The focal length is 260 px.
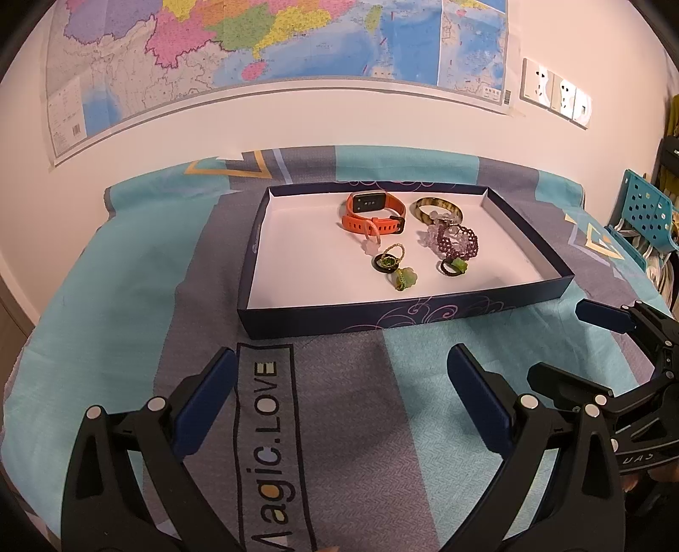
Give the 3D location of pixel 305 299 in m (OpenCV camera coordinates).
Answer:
(-0.028, 0.019, 0.198)

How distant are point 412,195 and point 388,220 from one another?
3.33 inches

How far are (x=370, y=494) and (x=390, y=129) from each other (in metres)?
0.433

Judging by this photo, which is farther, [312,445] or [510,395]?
[312,445]

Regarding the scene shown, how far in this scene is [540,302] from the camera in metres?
0.196

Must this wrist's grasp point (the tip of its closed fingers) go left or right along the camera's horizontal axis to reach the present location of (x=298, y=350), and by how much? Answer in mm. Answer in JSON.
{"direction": "left", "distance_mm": 28}

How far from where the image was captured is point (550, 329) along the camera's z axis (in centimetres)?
17.4

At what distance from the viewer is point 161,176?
0.334m

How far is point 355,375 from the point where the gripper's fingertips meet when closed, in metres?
0.039

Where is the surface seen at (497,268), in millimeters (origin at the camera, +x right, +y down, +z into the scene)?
(157, -6, 231)

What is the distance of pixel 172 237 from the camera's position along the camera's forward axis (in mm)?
264

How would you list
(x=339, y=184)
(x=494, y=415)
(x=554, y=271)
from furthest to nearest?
(x=339, y=184)
(x=554, y=271)
(x=494, y=415)

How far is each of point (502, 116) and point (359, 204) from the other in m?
0.345

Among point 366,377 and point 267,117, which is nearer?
point 366,377

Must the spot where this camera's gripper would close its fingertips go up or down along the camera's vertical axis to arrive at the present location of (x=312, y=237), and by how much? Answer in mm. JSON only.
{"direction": "up", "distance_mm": 71}

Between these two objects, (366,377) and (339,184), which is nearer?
(366,377)

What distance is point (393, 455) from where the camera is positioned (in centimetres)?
11.7

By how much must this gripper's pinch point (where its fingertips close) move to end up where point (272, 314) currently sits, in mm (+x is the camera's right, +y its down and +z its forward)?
(-42, -10, 24)

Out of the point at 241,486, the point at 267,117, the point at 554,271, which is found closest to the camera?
the point at 241,486

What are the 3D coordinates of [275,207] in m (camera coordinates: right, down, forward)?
(-0.079, -0.078, 0.295)

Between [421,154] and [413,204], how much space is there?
5.34 inches

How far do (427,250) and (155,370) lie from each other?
259 millimetres

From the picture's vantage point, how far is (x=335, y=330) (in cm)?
17.3

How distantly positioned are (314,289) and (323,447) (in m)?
0.120

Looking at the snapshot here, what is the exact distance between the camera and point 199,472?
9.9 centimetres

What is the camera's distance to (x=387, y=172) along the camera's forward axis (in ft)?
1.260

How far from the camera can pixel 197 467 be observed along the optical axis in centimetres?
10.0
